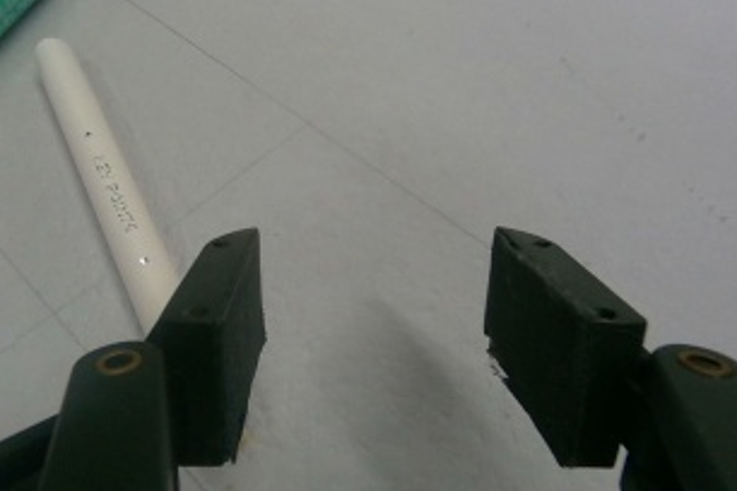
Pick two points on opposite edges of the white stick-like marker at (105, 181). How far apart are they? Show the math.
Physical size ≈ 1.2 cm
Opposite edges: (87, 189), (129, 172)
Size in the image = √((129 − 87)² + (189 − 172)²) = 45 px
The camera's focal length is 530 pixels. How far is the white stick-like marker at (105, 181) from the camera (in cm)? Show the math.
Distance = focal length × physical size ÷ size in the image = 530 × 1.2 ÷ 45 = 14.1 cm
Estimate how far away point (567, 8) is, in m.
0.207
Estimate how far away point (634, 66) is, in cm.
18.9
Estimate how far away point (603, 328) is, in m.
0.066
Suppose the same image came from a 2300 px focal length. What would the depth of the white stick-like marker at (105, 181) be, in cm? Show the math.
Distance = focal length × physical size ÷ size in the image = 2300 × 1.2 ÷ 45 = 61.3 cm
